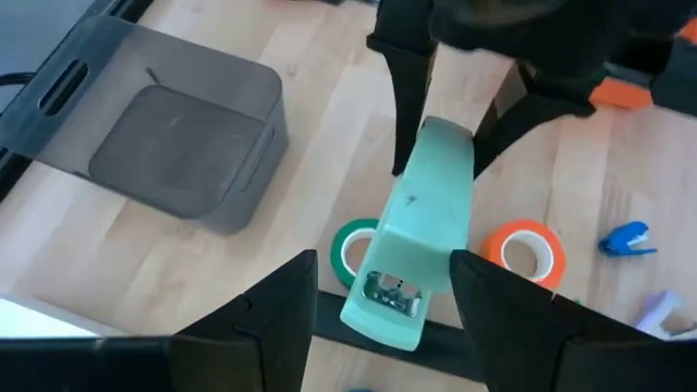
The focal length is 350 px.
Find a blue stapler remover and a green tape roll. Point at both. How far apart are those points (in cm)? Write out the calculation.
Blue stapler remover: at (630, 234), depth ≈ 29.8 cm
Green tape roll: at (356, 230), depth ≈ 29.4 cm
Offset in the image plane ≈ 23.4 cm
Depth offset = 29.8 - 29.4 = 0.4 cm
Distance = √(offset in the image plane² + depth offset²) = √(23.4² + 0.4²) = 23.4 cm
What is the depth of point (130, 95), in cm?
36.2
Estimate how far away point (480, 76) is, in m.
0.375
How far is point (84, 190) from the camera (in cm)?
33.6
